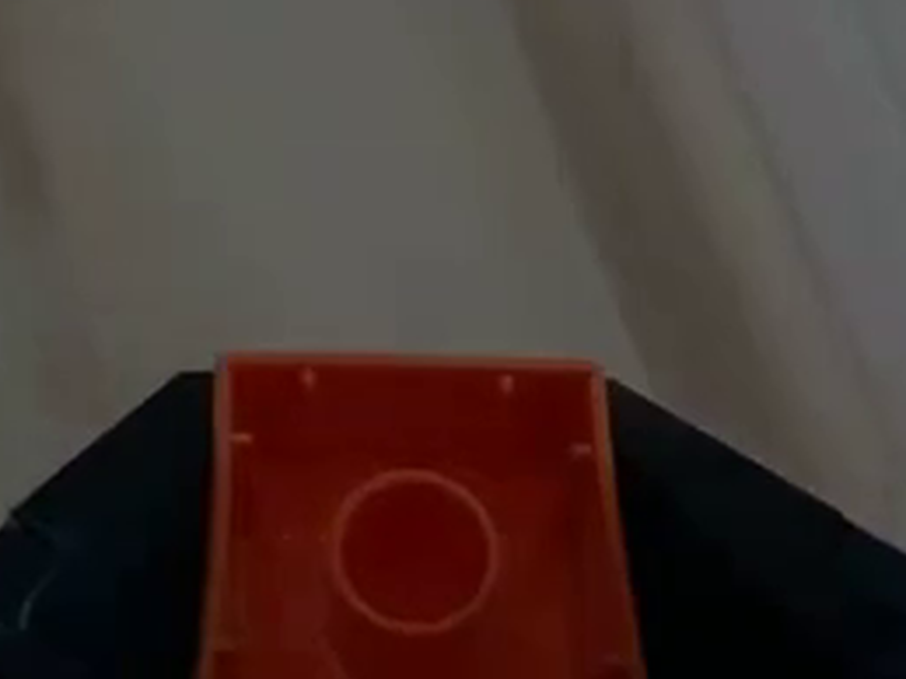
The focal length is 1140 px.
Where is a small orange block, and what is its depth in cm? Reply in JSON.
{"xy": [418, 659], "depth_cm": 7.7}
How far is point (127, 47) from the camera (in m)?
0.242
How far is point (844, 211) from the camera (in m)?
0.272
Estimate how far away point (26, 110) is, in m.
0.236
